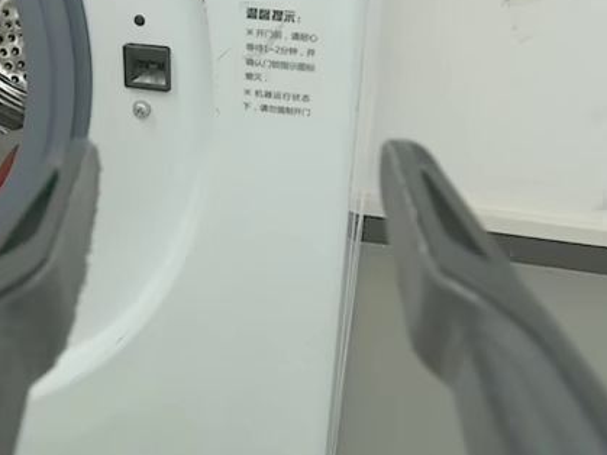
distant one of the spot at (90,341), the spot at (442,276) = spot at (90,341)
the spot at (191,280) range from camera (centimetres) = 36.3
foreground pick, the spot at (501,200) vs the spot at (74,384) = spot at (74,384)
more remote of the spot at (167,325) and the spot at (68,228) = spot at (167,325)
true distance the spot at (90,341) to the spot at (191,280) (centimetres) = 9.8
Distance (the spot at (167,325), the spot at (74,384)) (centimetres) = 8.2
